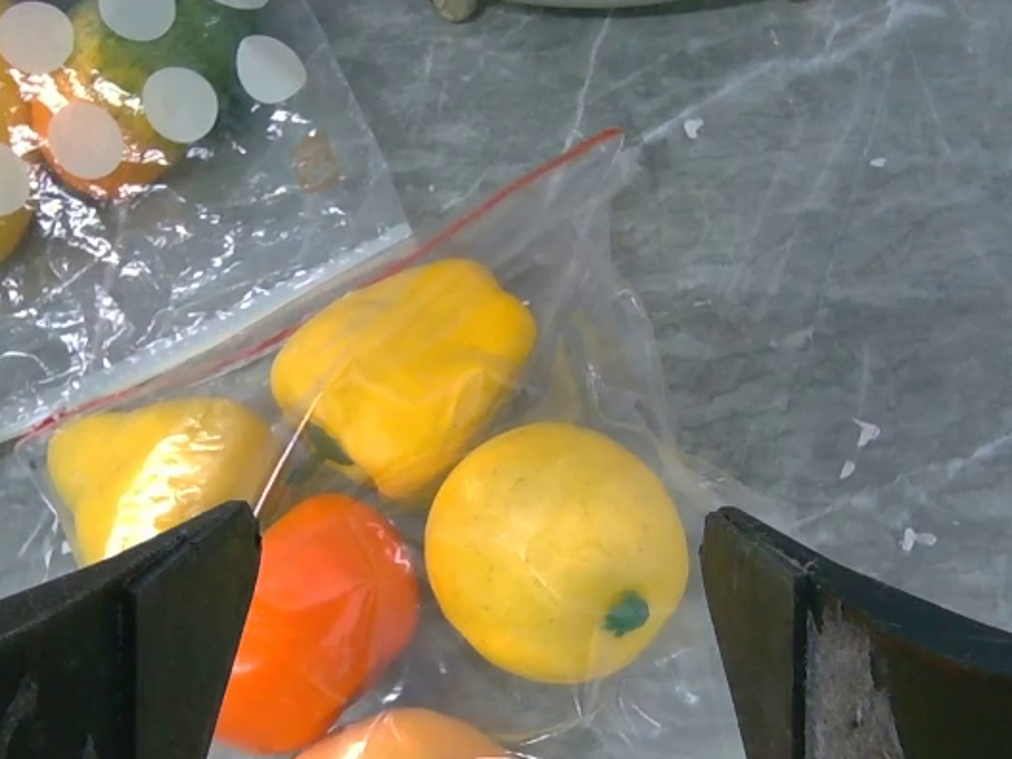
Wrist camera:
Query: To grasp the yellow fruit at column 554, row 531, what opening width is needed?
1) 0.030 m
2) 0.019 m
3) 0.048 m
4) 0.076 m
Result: 4
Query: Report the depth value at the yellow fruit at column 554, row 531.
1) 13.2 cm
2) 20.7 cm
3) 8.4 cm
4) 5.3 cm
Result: 2
